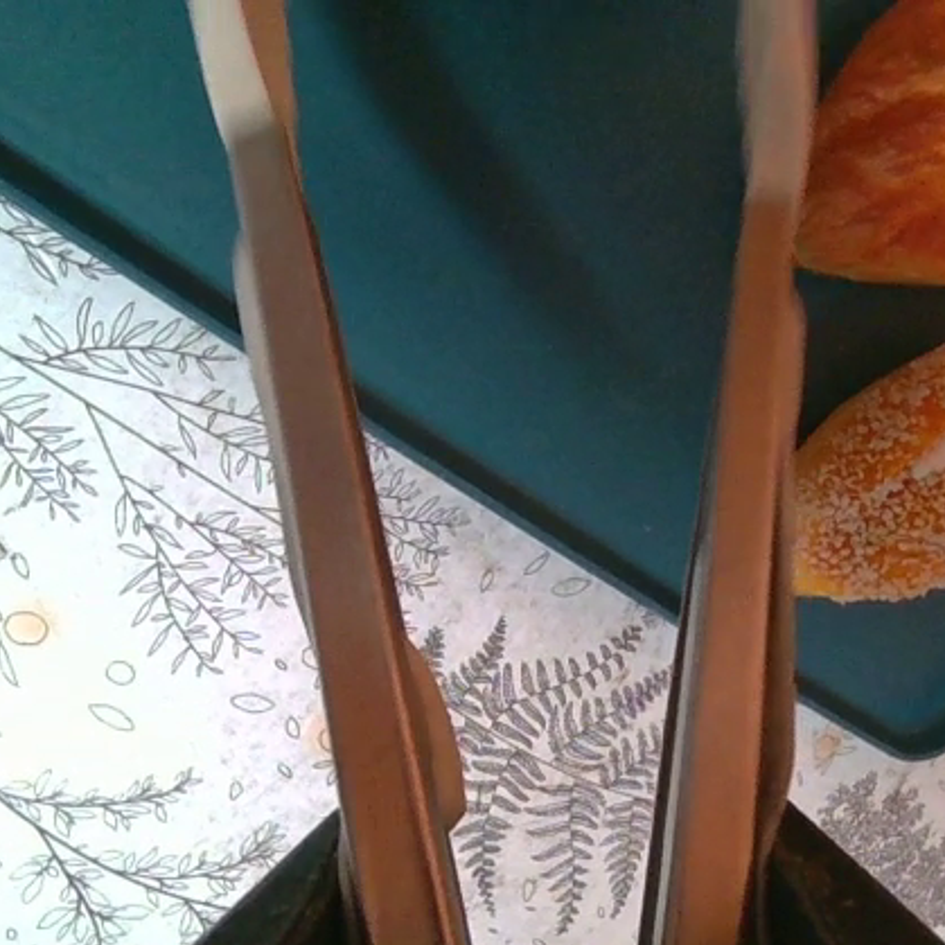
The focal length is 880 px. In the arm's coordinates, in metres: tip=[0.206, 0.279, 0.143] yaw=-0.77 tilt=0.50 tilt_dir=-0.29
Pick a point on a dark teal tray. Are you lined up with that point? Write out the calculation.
Dark teal tray: pixel (524, 174)
Going straight down, the gripper lands at: (558, 843)
Gap right in the picture ≈ 0.055 m, ignoring height (the point only appears left of the landing spot because of the viewpoint)
Gap up in the picture ≈ 0.090 m
Picture right, in the arm's axes = (cos(yaw), sin(yaw)) = (cos(-0.77), sin(-0.77)) = (0.718, -0.696)
Picture up, in the arm's axes = (-sin(yaw), cos(yaw)) = (0.696, 0.718)
Move = gap right · picture right + gap up · picture up = 0.055 · (0.718, -0.696) + 0.090 · (0.696, 0.718) = (0.102, 0.026) m
New position = tip + move = (0.206, 0.279) + (0.102, 0.026) = (0.308, 0.305) m
Distance to move = √(0.102² + 0.026²) = 0.105 m
Lined up (within 0.02 m)? 0.105 ≥ 0.02, so no
